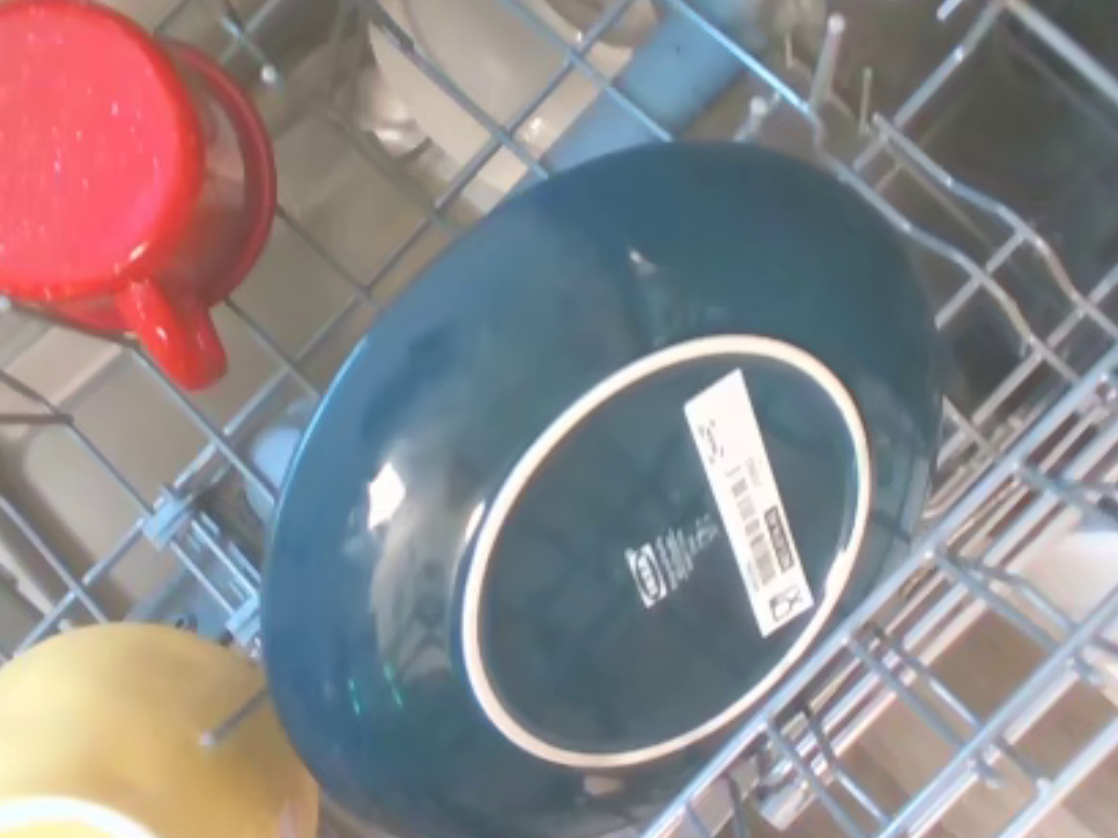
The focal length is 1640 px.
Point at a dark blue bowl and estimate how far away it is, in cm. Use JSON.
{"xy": [609, 491], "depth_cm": 39.8}
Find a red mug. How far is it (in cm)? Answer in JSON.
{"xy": [83, 160], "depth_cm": 42.2}
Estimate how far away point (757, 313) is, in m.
0.393
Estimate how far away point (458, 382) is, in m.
0.371
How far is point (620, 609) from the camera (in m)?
0.418
